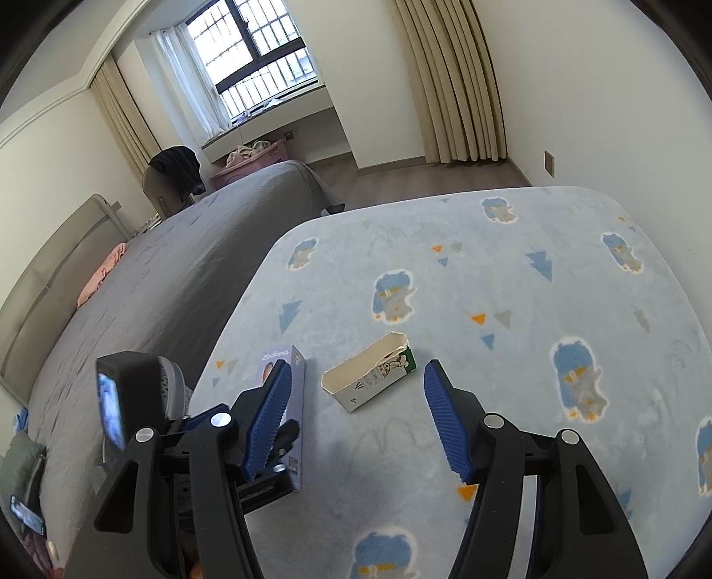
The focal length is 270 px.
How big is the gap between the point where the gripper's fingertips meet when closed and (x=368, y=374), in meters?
0.11

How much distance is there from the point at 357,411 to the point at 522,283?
234 mm

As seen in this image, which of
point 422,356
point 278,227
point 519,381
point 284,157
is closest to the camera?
point 519,381

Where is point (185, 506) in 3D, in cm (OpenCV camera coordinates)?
(-9.5, 11.1, 9.6)

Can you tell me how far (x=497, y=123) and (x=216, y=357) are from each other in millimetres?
1799

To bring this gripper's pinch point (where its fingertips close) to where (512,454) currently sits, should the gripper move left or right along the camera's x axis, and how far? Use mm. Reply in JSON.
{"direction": "right", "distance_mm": 42}

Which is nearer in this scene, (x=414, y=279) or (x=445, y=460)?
(x=445, y=460)

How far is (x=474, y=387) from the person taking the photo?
0.735 ft

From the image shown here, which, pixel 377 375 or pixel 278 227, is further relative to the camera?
pixel 278 227

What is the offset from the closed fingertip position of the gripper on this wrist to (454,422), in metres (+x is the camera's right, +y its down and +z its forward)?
(0.030, 0.002, -0.050)

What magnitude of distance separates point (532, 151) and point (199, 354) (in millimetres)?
1509

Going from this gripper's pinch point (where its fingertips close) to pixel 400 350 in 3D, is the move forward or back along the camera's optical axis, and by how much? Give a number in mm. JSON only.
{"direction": "forward", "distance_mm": 107}

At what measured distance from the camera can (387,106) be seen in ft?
4.73

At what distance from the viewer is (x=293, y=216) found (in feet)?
3.13

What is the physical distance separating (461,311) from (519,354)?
8.3cm

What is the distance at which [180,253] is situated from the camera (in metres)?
0.69

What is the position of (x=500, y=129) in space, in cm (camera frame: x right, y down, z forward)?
(86.7, -106.3, 125.1)

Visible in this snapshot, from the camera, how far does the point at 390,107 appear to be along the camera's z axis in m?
1.44

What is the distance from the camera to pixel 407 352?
9.39 inches

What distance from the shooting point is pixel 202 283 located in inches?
24.15

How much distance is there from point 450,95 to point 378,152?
27.14 inches

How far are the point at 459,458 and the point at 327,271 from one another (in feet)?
1.20

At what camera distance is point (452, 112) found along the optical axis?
1260 mm

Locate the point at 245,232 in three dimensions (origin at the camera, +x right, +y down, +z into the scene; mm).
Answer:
(-336, -213, 752)

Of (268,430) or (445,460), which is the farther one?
(445,460)

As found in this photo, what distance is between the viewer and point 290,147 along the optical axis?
2293 millimetres

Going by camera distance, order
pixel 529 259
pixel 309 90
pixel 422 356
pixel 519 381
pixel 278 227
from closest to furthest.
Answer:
pixel 519 381
pixel 422 356
pixel 529 259
pixel 278 227
pixel 309 90
